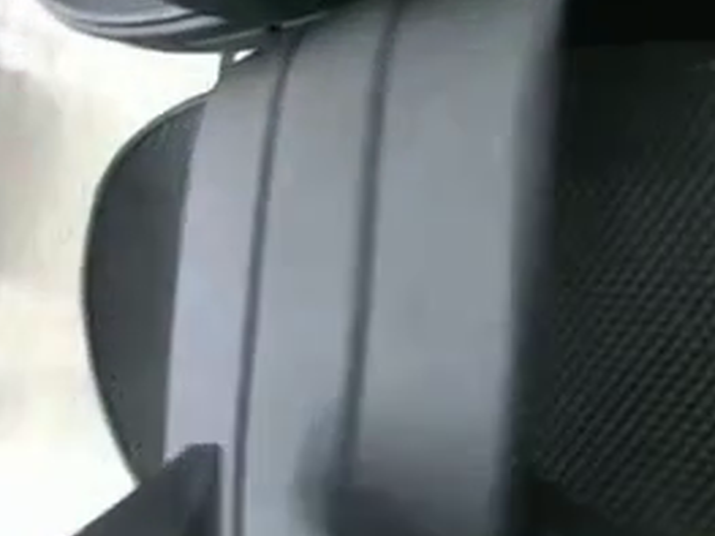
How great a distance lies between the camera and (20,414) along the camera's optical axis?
2095 millimetres

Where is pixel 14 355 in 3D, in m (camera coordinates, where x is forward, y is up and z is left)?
(2.139, -0.218, 0.869)

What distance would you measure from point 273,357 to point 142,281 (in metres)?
0.06

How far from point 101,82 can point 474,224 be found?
2.09 meters

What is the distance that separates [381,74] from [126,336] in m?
0.09

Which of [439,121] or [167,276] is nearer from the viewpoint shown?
[439,121]

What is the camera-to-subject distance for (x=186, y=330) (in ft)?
0.41

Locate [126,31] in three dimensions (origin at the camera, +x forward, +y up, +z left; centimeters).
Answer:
(16.6, 4.5, 4.4)

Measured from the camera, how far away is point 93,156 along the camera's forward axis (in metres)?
2.02

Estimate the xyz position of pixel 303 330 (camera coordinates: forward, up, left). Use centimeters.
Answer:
(10.8, -0.8, 0.7)

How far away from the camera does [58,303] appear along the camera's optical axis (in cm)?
204.9

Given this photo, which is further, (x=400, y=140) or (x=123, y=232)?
(x=123, y=232)

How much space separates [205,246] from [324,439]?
0.04m

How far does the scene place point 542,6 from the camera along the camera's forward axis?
0.09 meters

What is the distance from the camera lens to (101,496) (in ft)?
6.04

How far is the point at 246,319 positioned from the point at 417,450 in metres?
0.03

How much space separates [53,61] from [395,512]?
230.1 centimetres

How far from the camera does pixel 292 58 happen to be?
11.8 centimetres

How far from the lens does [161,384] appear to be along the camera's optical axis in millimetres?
160

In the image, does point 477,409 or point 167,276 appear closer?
point 477,409

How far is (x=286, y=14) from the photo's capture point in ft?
0.42
